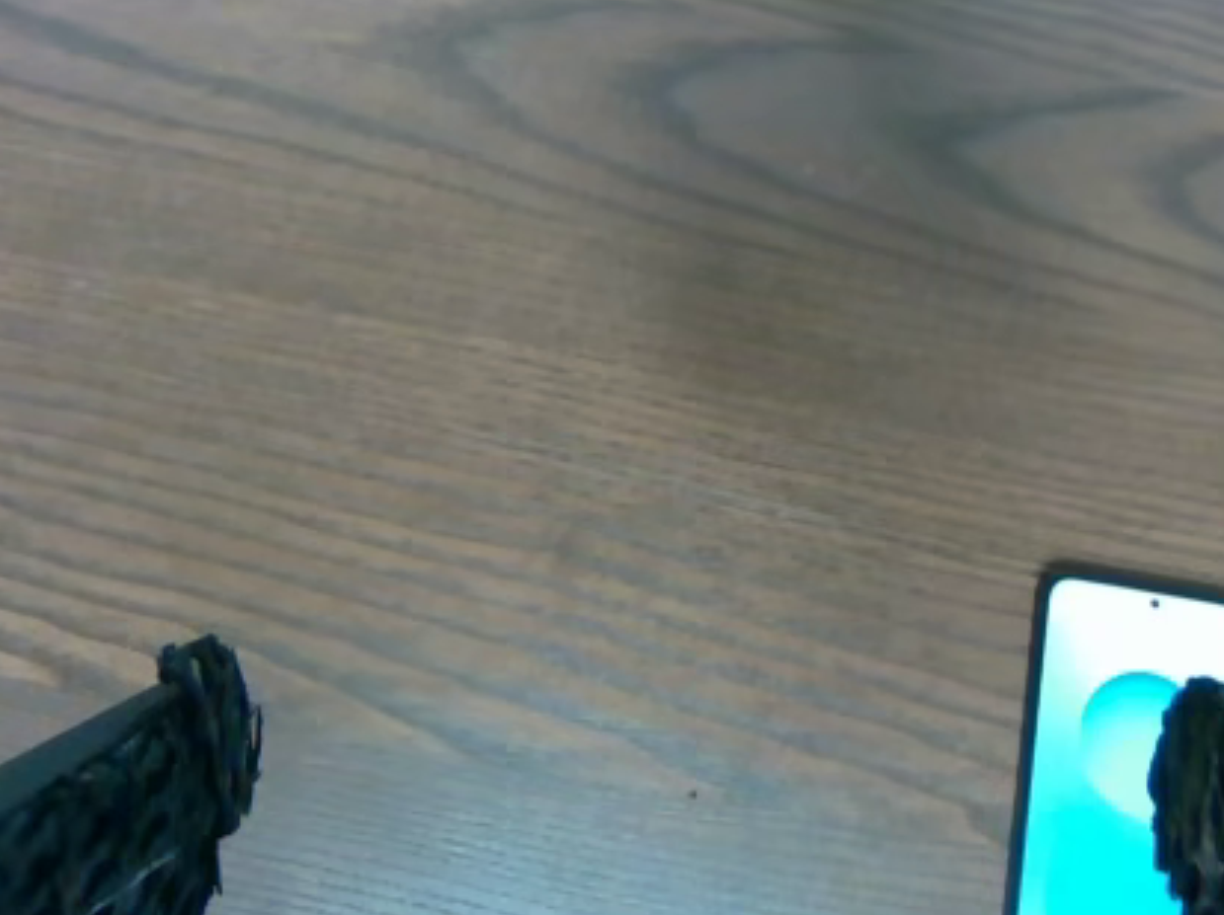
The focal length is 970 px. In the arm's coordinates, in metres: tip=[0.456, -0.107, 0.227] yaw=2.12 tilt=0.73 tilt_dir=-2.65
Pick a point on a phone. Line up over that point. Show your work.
Phone: pixel (1133, 632)
Where the gripper would land: (660, 687)
Error right in the picture: about 0.157 m
Error up in the picture: about 0.020 m
Picture right, in the arm's axes = (cos(yaw), sin(yaw)) = (cos(2.12), sin(2.12)) = (-0.522, 0.853)
Picture up, in the arm's axes = (-sin(yaw), cos(yaw)) = (-0.853, -0.522)
Move = error right * picture right + error up * picture up = 0.157 * (-0.522, 0.853) + 0.020 * (-0.853, -0.522) = (-0.099, 0.123) m
Target = tip + move = (0.456, -0.107) + (-0.099, 0.123) = (0.357, 0.016) m
Length of the move = sqrt((-0.099)^2 + 0.123^2) = 0.158 m
Lined up before the move (within 0.02 m)? 0.158 >= 0.02, so no
